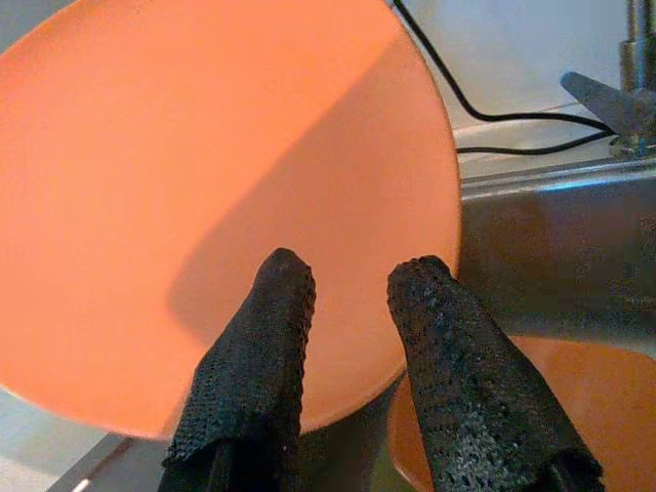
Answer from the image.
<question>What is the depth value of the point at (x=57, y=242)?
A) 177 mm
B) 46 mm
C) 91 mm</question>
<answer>A)</answer>
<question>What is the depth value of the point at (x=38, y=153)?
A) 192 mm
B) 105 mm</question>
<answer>A)</answer>
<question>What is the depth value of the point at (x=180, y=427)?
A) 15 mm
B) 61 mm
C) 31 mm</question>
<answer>B)</answer>
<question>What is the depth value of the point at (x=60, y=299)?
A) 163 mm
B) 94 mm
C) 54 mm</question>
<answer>A)</answer>
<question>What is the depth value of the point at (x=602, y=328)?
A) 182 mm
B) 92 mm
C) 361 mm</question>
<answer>C)</answer>
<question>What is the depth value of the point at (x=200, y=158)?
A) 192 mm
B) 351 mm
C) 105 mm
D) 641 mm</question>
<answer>A)</answer>
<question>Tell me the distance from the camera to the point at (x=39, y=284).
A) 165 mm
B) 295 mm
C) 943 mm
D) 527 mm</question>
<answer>A)</answer>
